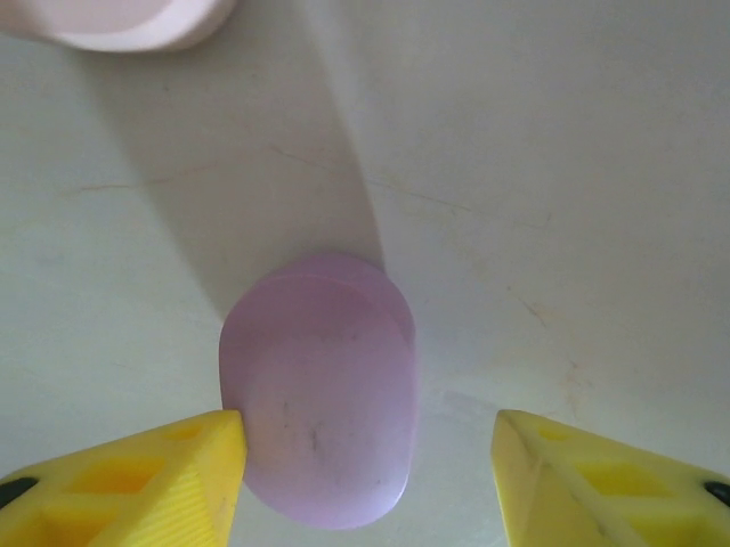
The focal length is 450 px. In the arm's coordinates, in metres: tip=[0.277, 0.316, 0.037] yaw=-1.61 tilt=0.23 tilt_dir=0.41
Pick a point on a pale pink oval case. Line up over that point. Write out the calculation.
Pale pink oval case: at (317, 352)
Spot straight below the gripper: (369, 433)
Gap right in the image ≈ -0.010 m
Gap up in the image ≈ 0.021 m
Image right, in the arm's axes = (cos(yaw), sin(yaw)) = (cos(-1.61), sin(-1.61)) = (-0.039, -0.999)
Image up, in the arm's axes = (-sin(yaw), cos(yaw)) = (0.999, -0.039)
Move = gap right · image right + gap up · image up = -0.010 · (-0.039, -0.999) + 0.021 · (0.999, -0.039) = (0.021, 0.009) m
Goal = tip + move = (0.277, 0.316) + (0.021, 0.009) = (0.298, 0.325) m
Distance to move = √(0.021² + 0.009²) = 0.023 m
Lined up to begin with (within 0.02 m)? 0.023 ≥ 0.02, so no
